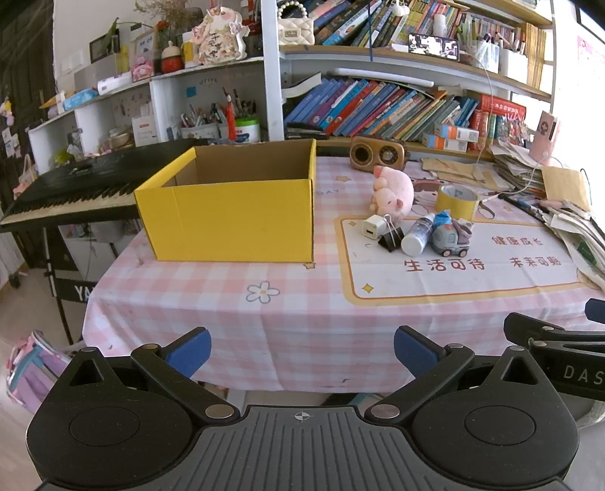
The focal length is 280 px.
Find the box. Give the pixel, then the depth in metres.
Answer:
(235, 212), 0.331 metres

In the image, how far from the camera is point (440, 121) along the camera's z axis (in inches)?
29.11

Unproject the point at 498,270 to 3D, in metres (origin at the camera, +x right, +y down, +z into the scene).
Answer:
(0.291, 0.015, 0.349)

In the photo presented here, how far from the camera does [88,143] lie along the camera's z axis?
0.81 m

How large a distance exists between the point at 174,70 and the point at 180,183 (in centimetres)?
53.6

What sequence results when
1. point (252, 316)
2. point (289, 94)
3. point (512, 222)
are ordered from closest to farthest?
point (252, 316) → point (512, 222) → point (289, 94)

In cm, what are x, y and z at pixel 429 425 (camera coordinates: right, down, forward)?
(2.8, 3.7, 5.1)

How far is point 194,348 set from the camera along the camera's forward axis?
118mm

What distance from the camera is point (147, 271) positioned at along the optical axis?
36.6 cm

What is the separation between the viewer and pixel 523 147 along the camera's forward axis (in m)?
0.69

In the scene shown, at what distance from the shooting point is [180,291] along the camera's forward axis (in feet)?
1.10

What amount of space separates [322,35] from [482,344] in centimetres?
82.2

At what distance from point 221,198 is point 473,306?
335 mm

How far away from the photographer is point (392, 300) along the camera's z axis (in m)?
0.32

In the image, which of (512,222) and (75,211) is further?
(75,211)

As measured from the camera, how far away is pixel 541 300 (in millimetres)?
294

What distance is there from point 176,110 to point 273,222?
84.6 cm

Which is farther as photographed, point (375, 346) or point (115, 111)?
point (115, 111)
